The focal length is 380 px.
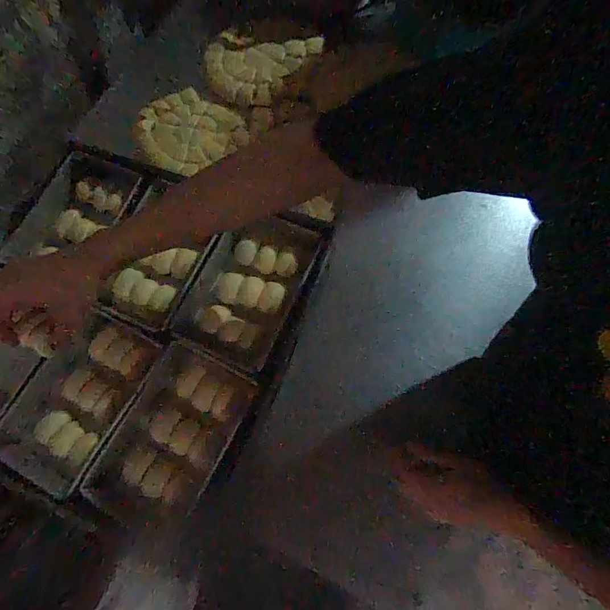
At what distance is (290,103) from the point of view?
685 mm

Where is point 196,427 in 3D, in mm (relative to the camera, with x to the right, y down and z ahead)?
(-140, 159, 489)

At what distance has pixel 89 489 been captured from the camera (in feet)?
1.458

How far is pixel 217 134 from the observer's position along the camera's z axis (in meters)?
0.679

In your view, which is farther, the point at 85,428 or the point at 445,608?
the point at 445,608

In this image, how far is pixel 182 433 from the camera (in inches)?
19.13

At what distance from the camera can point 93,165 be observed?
56.3 centimetres

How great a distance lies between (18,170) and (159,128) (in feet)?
0.793

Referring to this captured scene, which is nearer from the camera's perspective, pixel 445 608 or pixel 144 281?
pixel 144 281

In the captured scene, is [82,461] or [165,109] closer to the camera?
[82,461]

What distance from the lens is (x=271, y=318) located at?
520 mm

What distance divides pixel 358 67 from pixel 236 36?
0.250 metres

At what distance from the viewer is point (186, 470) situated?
463mm

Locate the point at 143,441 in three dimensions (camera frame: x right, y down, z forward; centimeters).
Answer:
(-20.6, 17.3, 48.0)

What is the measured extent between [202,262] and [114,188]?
19.0 cm

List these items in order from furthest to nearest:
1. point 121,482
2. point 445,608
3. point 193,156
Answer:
point 445,608 > point 193,156 > point 121,482

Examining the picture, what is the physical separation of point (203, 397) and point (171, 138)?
46.8cm

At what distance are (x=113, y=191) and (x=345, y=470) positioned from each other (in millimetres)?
534

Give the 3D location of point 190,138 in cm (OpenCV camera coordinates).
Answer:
(-20.6, -30.1, 68.2)

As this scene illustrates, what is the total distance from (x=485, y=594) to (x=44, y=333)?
1.472m

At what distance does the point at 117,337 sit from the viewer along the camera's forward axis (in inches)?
20.99

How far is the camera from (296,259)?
528 millimetres

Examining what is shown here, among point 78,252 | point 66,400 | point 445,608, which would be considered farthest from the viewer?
point 445,608
